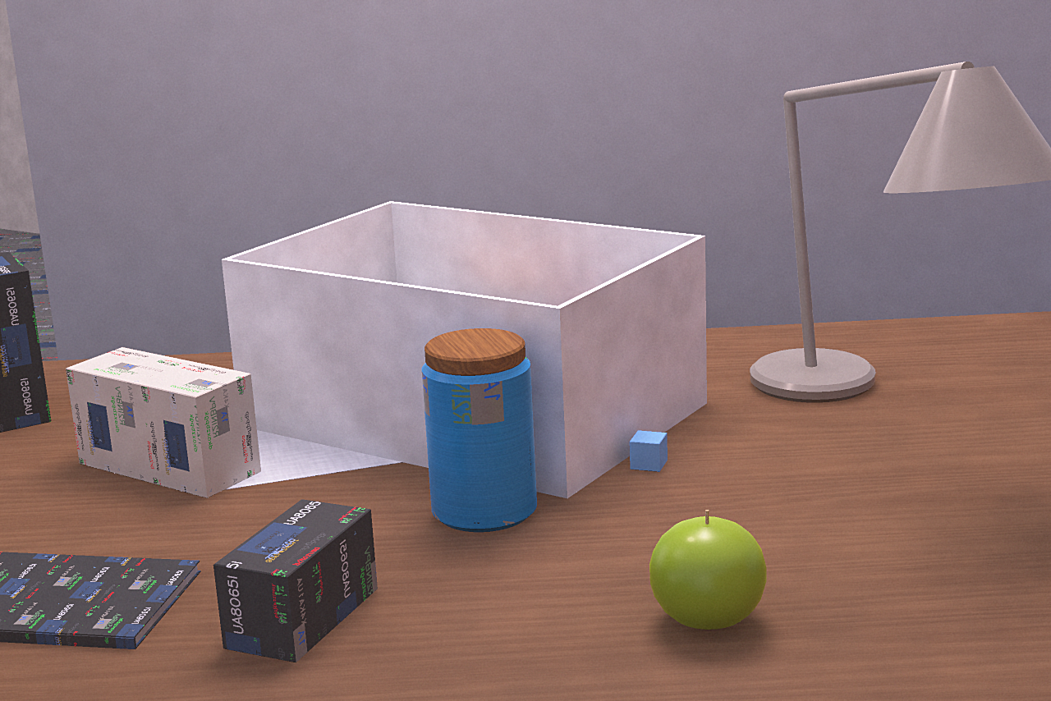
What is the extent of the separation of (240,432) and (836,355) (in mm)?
615

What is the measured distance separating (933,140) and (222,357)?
0.871 m

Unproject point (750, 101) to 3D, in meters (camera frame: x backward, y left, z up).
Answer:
(-1.949, -0.279, 0.308)

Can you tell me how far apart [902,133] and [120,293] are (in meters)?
1.008

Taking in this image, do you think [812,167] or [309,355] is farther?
[812,167]

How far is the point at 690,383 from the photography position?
1.515 metres

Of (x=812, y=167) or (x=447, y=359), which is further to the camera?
(x=812, y=167)

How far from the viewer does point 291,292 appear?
4.786 feet

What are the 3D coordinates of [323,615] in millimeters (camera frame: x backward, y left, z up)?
(-1129, 145, -190)

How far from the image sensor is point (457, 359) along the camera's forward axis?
124.6 centimetres

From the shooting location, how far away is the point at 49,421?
1.588m

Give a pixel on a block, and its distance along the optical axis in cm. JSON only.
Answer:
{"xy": [648, 451], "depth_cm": 139.2}

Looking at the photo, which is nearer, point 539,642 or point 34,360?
point 539,642

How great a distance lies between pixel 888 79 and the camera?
4.425 ft

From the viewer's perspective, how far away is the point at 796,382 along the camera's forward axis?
154.5 cm

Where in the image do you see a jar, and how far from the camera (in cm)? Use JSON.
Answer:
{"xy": [479, 429], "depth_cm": 125.8}

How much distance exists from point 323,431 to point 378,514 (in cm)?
17.8

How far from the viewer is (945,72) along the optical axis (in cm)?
122.8

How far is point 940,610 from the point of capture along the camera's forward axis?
3.711 feet
